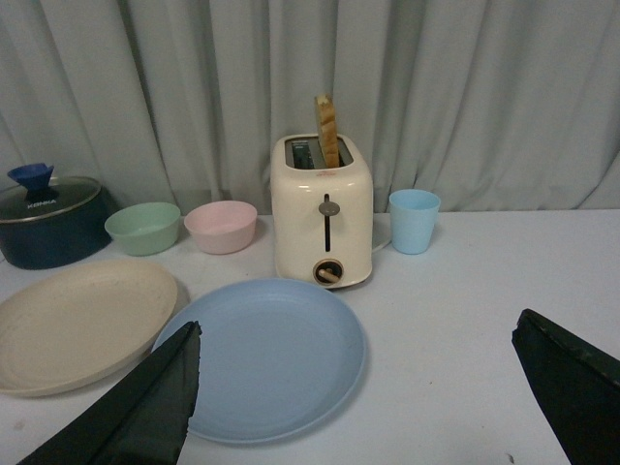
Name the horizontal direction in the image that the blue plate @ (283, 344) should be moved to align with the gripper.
right
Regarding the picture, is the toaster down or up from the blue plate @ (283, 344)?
up
